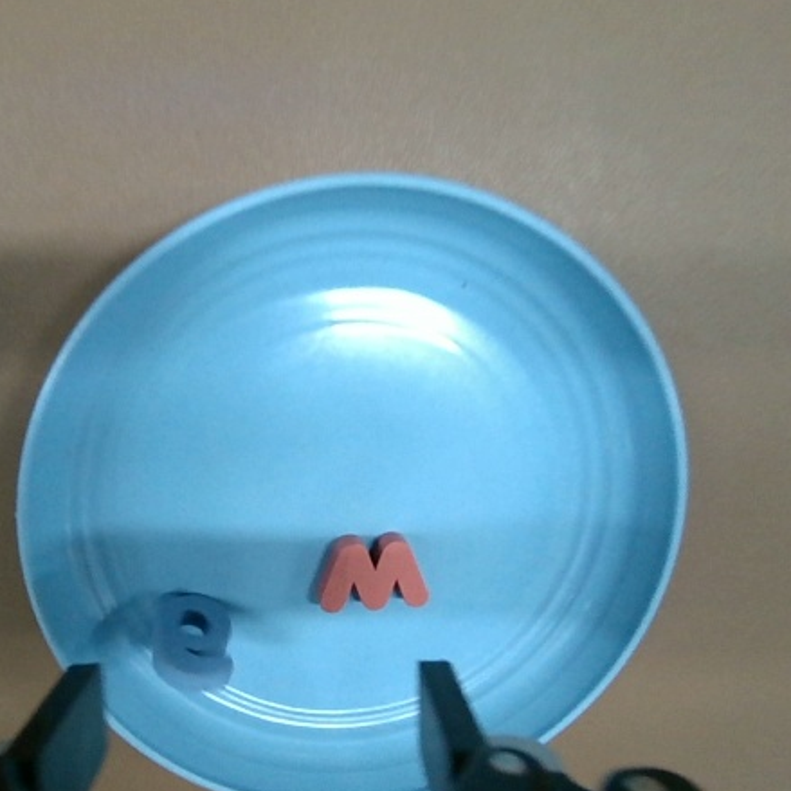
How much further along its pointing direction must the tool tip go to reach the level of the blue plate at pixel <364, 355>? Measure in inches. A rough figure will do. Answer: 2in
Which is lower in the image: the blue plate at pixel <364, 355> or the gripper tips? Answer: the gripper tips
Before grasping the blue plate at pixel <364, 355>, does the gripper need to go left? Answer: no
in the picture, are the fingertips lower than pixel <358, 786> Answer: no
